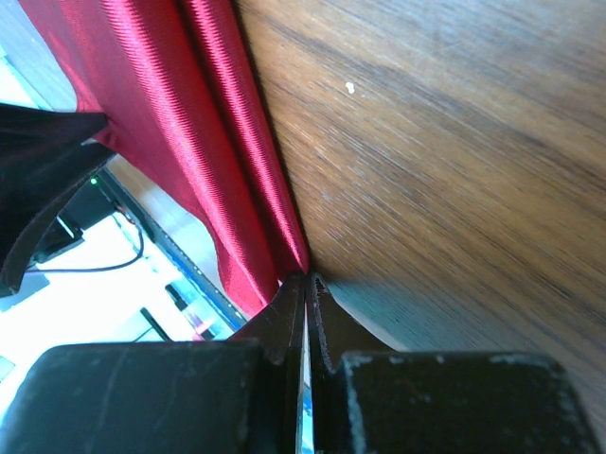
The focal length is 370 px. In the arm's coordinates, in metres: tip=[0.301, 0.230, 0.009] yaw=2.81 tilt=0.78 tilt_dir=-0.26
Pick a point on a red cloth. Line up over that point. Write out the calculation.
Red cloth: at (161, 65)
Spot straight below the gripper: (310, 274)
Gap right in the picture: about -0.034 m
Gap up in the picture: about 0.083 m
Picture right, in the arm's axes = (cos(yaw), sin(yaw)) = (cos(2.81), sin(2.81)) = (-0.946, 0.326)
Picture up, in the arm's axes = (-sin(yaw), cos(yaw)) = (-0.326, -0.946)
Move = gap right * picture right + gap up * picture up = -0.034 * (-0.946, 0.326) + 0.083 * (-0.326, -0.946) = (0.005, -0.090) m
Target = tip + move = (0.301, 0.230) + (0.005, -0.090) = (0.306, 0.140) m
Length of the move = sqrt(0.005^2 + (-0.090)^2) = 0.090 m
Already lined up (within 0.02 m)? 0.090 >= 0.02, so no
